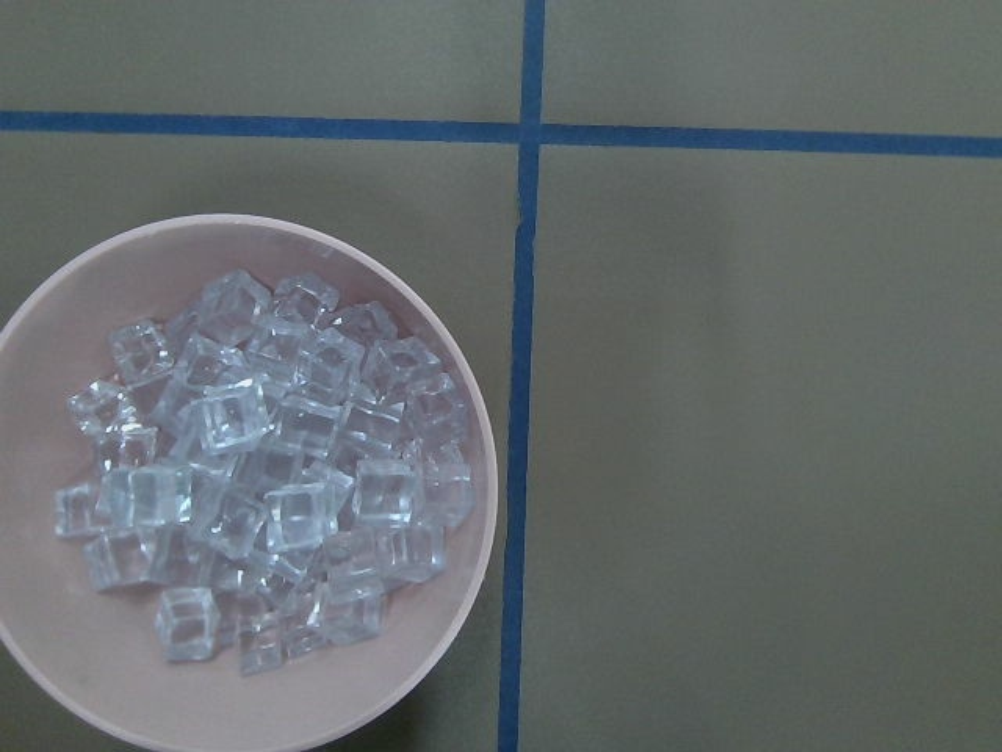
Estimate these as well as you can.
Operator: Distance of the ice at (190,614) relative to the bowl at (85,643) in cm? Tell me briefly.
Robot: Best guess: 4.0 cm.
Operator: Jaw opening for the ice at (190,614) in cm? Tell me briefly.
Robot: I'd estimate 2.7 cm.
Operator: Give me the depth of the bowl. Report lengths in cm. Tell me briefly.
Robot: 29.1 cm from the camera.
